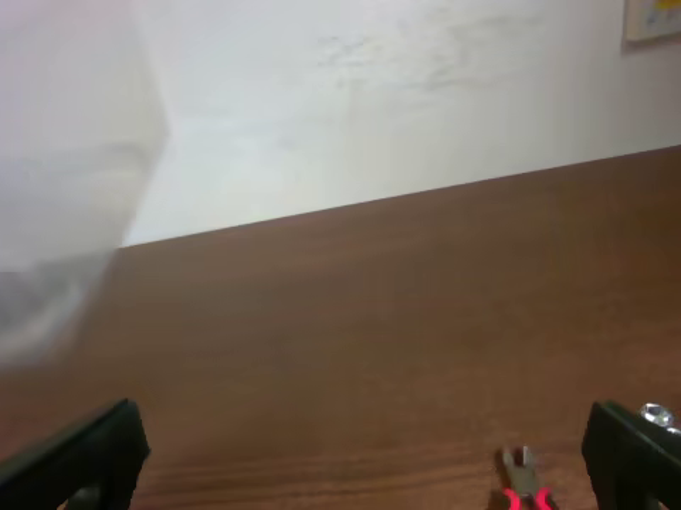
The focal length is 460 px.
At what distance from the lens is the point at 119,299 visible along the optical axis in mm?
517

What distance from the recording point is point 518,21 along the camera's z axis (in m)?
0.497

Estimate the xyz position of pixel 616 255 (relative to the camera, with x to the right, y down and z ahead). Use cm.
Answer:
(24.7, 0.1, 40.0)

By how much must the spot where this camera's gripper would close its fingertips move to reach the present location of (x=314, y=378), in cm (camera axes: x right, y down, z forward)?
(-2.3, 5.9, 25.4)

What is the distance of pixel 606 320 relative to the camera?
335 mm

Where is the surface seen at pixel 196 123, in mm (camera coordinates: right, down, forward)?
(-176, -162, 572)

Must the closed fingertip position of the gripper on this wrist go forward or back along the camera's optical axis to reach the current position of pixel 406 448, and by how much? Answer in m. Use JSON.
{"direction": "forward", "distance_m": 0.186}

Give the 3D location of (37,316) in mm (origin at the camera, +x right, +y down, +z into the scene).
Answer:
(-337, 69, 523)

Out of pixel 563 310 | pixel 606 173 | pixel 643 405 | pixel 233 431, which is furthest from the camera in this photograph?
pixel 606 173

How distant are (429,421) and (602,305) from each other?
17.3 cm

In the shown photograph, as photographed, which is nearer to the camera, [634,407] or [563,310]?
[634,407]

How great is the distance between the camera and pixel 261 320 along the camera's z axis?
0.427 meters

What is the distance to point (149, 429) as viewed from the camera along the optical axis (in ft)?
1.108

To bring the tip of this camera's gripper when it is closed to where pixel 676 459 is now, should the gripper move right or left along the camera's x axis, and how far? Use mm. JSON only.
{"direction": "right", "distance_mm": 46}

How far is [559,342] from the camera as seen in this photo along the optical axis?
0.327 metres

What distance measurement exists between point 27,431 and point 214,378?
147mm

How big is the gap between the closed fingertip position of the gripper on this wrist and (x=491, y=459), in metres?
0.204

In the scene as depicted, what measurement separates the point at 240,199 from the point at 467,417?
17.00 inches

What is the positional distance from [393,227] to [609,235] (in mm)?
222

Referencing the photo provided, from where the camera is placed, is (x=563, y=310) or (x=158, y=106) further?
(x=158, y=106)

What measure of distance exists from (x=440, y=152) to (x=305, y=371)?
34.6cm

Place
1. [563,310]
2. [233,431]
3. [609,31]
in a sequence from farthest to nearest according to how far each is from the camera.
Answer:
1. [609,31]
2. [563,310]
3. [233,431]

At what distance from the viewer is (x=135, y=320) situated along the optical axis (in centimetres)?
47.2

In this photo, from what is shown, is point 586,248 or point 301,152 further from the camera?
point 301,152

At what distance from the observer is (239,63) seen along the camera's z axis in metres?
0.533

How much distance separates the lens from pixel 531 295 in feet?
1.244

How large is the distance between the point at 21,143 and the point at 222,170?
0.822ft
